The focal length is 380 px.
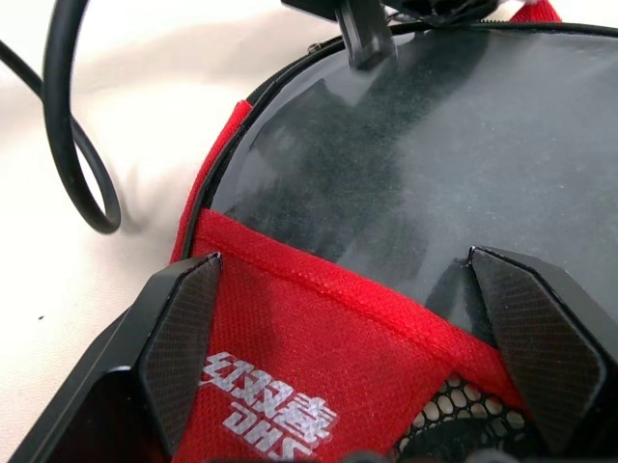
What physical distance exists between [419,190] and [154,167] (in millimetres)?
107

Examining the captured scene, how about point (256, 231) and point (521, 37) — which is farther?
point (521, 37)

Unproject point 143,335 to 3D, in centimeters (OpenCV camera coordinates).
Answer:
(-2.7, 1.7, 6.3)

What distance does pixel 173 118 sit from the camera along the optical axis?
0.175 metres

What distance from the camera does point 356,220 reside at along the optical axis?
0.367 ft

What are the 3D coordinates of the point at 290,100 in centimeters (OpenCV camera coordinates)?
(-0.5, -4.9, 14.2)

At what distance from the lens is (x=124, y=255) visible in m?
0.135

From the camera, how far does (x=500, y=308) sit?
0.085m

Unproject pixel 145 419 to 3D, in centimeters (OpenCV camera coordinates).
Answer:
(-2.6, 3.1, 6.3)

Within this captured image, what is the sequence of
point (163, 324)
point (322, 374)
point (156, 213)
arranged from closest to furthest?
point (163, 324)
point (322, 374)
point (156, 213)

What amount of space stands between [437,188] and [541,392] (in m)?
0.062

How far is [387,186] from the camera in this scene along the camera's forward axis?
11.7 cm

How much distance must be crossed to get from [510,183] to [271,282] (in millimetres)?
78

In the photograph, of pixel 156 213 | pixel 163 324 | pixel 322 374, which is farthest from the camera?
pixel 156 213

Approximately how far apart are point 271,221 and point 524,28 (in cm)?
13.8

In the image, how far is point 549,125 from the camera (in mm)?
125

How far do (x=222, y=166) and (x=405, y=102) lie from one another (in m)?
0.069

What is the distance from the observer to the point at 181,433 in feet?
0.232

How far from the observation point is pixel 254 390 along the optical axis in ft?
0.287

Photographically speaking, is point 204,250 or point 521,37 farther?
point 521,37

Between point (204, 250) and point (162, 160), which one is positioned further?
point (162, 160)

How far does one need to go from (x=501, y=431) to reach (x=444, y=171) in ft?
0.239

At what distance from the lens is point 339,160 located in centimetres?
12.5
